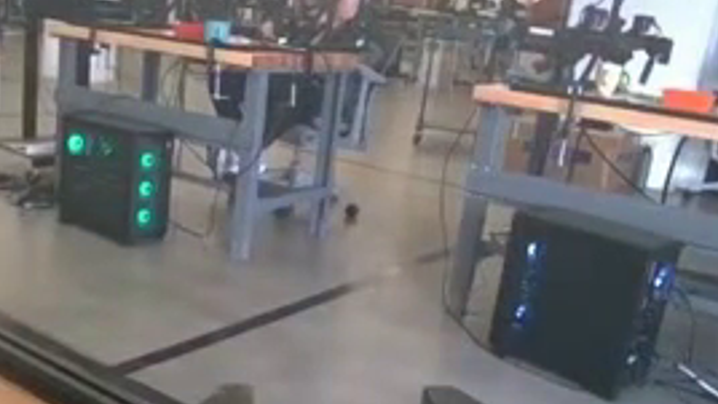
Tell me the distance from the viewpoint to the point at (148, 84). No need to be exact.

13 ft

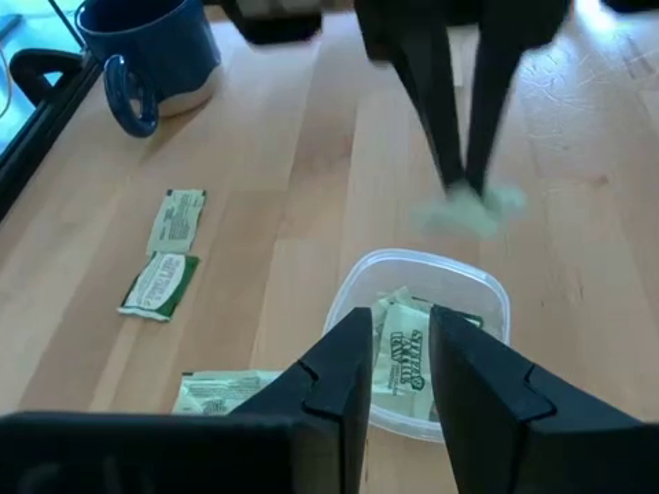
Tell me the distance from the viewpoint to the point at (236, 216). No need to be exact.

1 ft

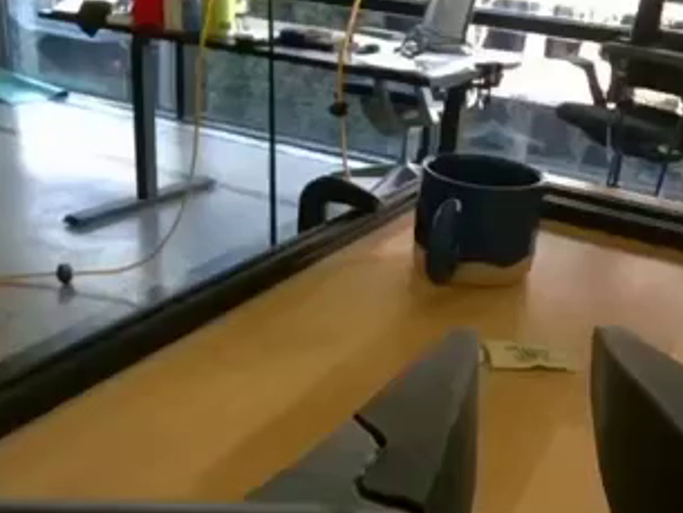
Tell me the distance from the viewpoint to the point at (142, 245). No need to be exact.

10 ft

